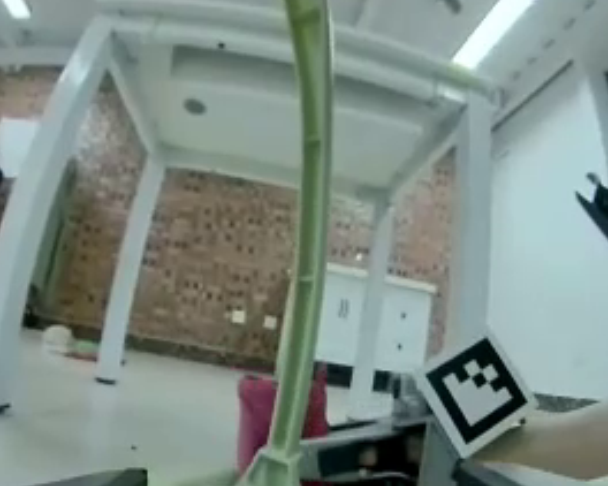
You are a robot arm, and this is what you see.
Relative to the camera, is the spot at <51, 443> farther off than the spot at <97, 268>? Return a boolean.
False
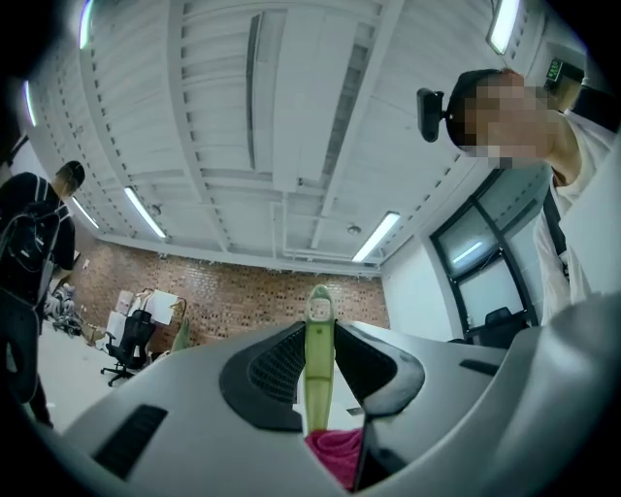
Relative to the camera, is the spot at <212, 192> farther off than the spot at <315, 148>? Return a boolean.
True
